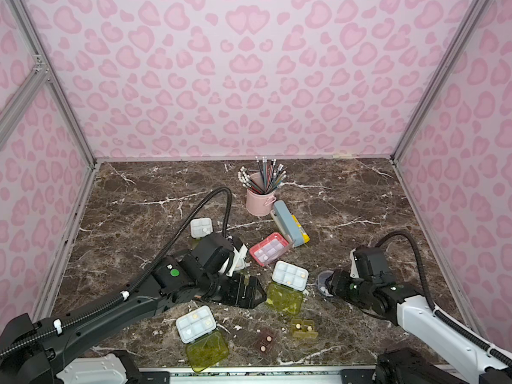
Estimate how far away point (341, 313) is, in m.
0.865
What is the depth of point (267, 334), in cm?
82.6
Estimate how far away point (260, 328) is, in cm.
84.3
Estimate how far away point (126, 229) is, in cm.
104.4
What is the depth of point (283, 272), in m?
0.926
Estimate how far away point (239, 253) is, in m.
0.724
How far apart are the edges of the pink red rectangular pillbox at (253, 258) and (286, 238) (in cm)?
12.1
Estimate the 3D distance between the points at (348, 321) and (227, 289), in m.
0.395
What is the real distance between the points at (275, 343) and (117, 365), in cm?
38.7
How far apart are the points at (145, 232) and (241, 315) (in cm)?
39.8
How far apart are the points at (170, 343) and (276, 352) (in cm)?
27.1
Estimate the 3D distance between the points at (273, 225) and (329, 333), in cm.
34.9
